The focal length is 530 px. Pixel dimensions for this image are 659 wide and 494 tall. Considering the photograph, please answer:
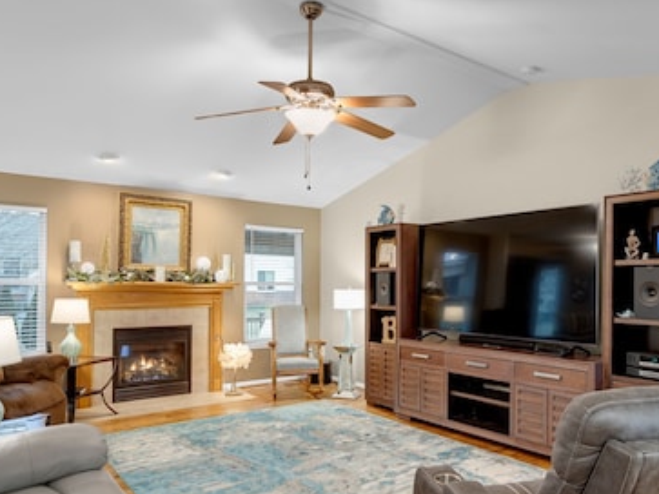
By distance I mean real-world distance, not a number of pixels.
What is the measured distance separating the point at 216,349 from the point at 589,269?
170 inches

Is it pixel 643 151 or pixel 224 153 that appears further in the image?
pixel 224 153

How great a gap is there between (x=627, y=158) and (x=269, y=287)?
4518 mm

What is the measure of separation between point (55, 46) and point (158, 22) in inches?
28.8

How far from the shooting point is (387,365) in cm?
545

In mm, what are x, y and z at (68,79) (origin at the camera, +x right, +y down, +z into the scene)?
(-1846, -1172, 3980)

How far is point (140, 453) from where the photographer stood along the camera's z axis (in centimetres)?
399

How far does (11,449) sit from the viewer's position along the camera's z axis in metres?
2.20

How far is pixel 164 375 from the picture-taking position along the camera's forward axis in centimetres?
614

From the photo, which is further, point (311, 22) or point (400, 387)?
point (400, 387)

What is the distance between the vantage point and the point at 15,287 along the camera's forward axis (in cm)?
552

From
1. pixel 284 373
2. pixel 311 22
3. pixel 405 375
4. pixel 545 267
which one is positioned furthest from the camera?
pixel 284 373

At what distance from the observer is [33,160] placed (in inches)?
208

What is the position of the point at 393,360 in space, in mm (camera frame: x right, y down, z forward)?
(665, 1188, 5397)

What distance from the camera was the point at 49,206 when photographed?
566 centimetres

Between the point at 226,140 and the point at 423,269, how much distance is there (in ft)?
7.53

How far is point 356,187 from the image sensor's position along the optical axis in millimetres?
6770

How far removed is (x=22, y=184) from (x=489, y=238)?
15.1ft

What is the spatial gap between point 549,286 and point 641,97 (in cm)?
152

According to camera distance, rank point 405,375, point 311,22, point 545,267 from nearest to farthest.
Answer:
1. point 311,22
2. point 545,267
3. point 405,375

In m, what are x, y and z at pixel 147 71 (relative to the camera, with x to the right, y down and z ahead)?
(-1.28, -1.23, 3.97)

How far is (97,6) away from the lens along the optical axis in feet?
10.6

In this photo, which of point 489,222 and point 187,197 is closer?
point 489,222
